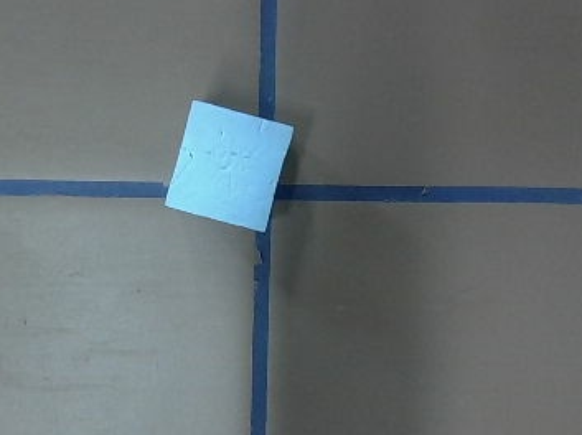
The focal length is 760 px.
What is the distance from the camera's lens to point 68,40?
0.463 m

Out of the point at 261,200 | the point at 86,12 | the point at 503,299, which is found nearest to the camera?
the point at 261,200

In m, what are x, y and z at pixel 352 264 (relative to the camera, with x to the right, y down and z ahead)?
(0.038, 0.030, 0.486)

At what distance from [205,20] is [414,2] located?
128 millimetres

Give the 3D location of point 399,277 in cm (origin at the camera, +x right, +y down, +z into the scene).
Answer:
(6.9, 3.8, 48.9)

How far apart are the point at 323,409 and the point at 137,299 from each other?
5.48 inches

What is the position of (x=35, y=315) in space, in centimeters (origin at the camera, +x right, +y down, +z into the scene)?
(-16.2, 6.2, 47.4)

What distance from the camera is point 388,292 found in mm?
489

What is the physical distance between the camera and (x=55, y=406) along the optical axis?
1.572ft

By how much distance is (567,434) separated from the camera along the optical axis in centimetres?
50.5

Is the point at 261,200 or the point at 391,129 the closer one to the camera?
the point at 261,200

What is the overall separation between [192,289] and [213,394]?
0.070 meters

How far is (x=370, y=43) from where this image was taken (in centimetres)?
47.7

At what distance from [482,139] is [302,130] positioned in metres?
0.112

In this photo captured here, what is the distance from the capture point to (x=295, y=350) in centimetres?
48.7

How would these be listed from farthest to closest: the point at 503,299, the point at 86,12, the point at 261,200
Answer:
the point at 503,299 → the point at 86,12 → the point at 261,200

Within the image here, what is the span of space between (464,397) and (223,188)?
0.214 meters

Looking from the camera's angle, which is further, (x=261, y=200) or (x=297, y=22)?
(x=297, y=22)

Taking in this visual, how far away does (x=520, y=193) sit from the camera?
49.1 cm

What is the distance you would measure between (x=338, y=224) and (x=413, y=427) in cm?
14.1

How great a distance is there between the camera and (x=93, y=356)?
478 mm

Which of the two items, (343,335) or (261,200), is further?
(343,335)

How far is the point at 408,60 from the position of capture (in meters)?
0.480
